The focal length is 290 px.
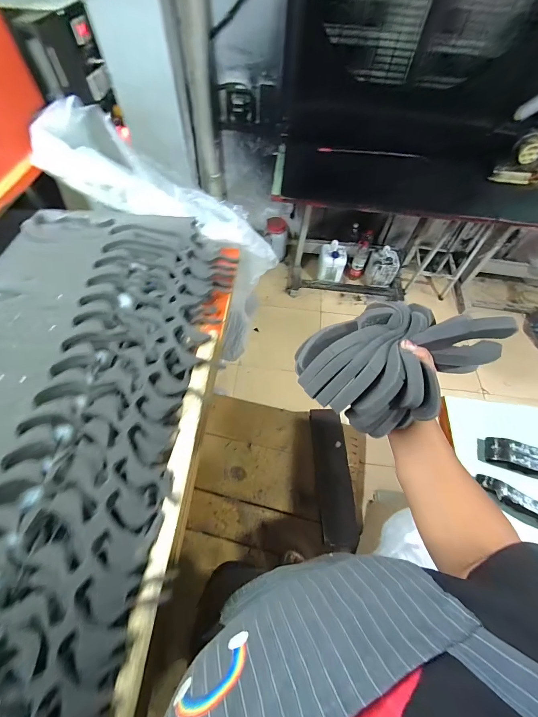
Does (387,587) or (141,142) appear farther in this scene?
(141,142)

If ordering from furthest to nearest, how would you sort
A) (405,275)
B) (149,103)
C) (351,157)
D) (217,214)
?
(405,275)
(351,157)
(149,103)
(217,214)

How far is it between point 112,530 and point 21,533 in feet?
0.366

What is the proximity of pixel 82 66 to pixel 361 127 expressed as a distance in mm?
1376

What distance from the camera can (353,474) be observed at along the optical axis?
1403mm

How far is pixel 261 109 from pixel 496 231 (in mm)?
1437

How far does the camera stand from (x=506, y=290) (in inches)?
86.10

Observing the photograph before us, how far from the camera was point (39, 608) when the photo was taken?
36.3 cm

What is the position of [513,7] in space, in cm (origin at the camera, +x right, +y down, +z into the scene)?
(93.0, -133.3, 110.1)

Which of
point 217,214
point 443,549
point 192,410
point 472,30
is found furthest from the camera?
point 472,30

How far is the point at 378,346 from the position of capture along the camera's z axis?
0.354 meters

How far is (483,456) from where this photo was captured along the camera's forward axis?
816 millimetres

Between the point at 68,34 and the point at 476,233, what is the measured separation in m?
2.061

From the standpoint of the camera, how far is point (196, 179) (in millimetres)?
1781

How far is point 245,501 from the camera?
1283mm

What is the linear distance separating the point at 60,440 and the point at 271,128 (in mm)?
1868

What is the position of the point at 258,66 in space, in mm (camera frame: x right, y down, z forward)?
(-52, -1419, 1407)

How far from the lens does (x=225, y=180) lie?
1.906 m

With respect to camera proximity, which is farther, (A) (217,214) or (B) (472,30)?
(B) (472,30)

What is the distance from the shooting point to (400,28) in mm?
1223

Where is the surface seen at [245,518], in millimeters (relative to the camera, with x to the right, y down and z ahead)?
(-103, 690, 1252)

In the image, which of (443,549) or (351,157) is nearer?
(443,549)

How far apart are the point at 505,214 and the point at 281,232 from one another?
4.092 ft
